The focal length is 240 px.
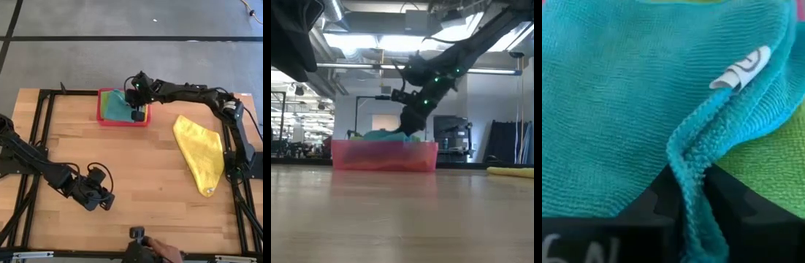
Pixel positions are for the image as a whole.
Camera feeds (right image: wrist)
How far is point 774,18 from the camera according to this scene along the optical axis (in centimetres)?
11.9

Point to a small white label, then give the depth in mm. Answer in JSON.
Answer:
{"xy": [744, 67], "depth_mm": 107}

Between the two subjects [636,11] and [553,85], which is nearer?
[553,85]

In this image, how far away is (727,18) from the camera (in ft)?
0.428

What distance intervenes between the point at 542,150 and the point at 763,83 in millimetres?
109

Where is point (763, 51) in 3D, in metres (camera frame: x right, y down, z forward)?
(0.041, -0.037, 0.112)

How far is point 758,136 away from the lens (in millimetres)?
115

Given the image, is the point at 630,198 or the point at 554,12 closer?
the point at 630,198

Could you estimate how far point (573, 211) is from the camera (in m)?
0.100

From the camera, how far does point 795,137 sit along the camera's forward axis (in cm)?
11.7

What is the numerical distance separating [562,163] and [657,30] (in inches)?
3.73

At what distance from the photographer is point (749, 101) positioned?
106mm

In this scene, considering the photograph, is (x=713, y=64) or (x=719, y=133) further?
(x=713, y=64)

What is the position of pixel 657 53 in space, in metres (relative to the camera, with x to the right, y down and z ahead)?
(-0.009, -0.045, 0.137)

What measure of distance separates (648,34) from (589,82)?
0.047m

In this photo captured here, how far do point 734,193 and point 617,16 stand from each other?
13.2 cm

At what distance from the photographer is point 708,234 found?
0.262ft

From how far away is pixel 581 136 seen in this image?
0.387 feet
